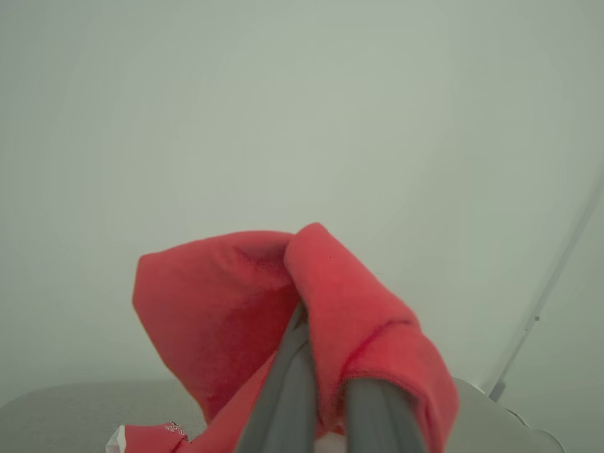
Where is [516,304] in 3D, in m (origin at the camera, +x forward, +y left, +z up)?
(0.998, -0.747, -0.270)

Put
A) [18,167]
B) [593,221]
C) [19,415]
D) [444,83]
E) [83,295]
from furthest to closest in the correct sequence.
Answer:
1. [593,221]
2. [444,83]
3. [83,295]
4. [18,167]
5. [19,415]

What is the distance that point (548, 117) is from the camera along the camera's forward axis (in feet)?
2.565

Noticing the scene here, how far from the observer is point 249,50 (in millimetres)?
553

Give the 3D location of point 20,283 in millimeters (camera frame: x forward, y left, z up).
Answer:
(549, 483, -98)

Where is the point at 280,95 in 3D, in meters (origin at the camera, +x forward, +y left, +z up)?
(0.591, 0.038, 0.239)

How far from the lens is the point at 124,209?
57.4cm

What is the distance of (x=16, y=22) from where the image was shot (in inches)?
17.86

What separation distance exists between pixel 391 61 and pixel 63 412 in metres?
0.783

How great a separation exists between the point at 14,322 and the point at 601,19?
4.813 feet

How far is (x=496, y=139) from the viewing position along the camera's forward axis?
0.755m

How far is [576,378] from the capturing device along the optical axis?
845 mm

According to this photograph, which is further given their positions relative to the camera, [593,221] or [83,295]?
[593,221]

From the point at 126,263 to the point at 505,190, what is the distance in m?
0.941

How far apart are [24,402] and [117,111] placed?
44.0 cm

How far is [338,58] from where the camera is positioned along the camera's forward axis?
599 mm

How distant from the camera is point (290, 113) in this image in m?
0.605

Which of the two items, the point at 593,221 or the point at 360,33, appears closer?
the point at 360,33

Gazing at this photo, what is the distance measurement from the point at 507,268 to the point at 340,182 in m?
0.667

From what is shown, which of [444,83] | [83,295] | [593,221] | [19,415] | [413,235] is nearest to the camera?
[19,415]

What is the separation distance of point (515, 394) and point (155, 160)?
129.7 centimetres

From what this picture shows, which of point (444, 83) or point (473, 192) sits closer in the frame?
point (444, 83)

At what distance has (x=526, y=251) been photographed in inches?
36.68
